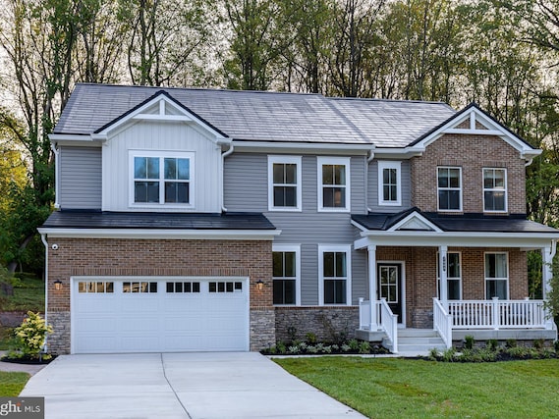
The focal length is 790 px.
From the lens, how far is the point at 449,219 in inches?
953

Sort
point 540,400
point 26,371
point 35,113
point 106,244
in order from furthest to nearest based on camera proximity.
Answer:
point 35,113 > point 106,244 > point 26,371 > point 540,400

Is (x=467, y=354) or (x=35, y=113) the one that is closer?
(x=467, y=354)

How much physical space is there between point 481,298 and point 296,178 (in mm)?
6894

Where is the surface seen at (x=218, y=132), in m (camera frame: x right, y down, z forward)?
(-1.73, -2.18, 22.32)

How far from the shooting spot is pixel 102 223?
2066 centimetres

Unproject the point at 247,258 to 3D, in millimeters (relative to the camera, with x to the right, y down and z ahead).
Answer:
(-882, 1337, 21390)

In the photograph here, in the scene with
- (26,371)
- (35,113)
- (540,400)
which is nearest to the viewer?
(540,400)

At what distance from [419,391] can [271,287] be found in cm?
781

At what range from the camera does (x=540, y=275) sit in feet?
120

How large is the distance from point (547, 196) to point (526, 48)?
7597 millimetres

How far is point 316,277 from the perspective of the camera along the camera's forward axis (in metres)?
23.5

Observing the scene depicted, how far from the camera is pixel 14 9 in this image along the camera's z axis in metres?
35.9

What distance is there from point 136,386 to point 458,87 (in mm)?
30085

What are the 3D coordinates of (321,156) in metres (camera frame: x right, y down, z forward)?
(1.28, -1.61, 23.83)

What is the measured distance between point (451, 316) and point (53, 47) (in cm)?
2220

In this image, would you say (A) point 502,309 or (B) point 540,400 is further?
(A) point 502,309

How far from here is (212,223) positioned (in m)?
21.5

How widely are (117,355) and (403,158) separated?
10673mm

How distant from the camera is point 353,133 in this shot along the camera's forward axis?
962 inches

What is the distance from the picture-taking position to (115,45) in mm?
37460

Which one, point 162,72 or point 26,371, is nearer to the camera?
point 26,371

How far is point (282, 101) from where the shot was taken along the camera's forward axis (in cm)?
2710
